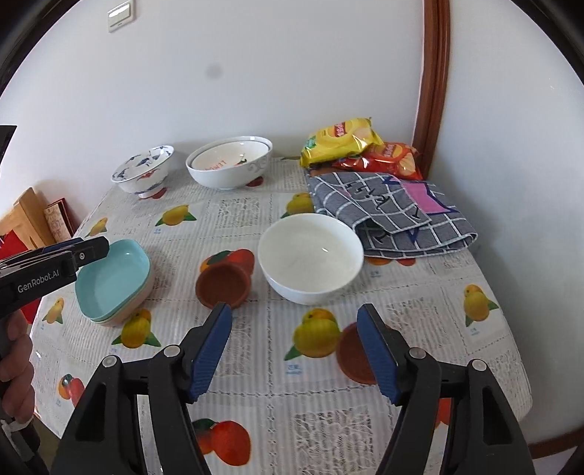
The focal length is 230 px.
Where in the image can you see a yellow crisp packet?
(340, 142)

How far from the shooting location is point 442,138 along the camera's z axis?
493 millimetres

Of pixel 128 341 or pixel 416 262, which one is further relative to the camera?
pixel 416 262

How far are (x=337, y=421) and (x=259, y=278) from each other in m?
0.21

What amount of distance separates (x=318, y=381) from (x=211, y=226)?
0.30 meters

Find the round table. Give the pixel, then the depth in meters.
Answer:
(327, 422), 0.170 meters

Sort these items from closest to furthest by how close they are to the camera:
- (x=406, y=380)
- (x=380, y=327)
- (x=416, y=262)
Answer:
(x=406, y=380), (x=380, y=327), (x=416, y=262)

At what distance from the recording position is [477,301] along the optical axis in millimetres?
250

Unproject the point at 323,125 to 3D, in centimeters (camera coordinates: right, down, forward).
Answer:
(8.2, -29.8, 55.6)

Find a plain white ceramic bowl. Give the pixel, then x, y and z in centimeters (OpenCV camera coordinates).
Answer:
[310,251], at (2.5, 1.9, 30.4)

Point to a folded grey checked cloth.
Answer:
(394, 214)

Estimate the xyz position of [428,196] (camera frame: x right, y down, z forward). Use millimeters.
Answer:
(255, -80, 370)

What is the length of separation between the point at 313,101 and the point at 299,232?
0.40 m

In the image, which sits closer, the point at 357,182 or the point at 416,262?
the point at 416,262

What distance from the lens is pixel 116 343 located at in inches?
8.79

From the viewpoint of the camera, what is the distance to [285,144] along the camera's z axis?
1.913 ft

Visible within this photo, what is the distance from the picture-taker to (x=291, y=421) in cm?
17.3

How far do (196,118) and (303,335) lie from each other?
0.57 m

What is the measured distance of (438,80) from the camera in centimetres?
40.7

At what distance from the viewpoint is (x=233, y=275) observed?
11.20 inches

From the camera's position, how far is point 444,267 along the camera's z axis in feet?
0.99
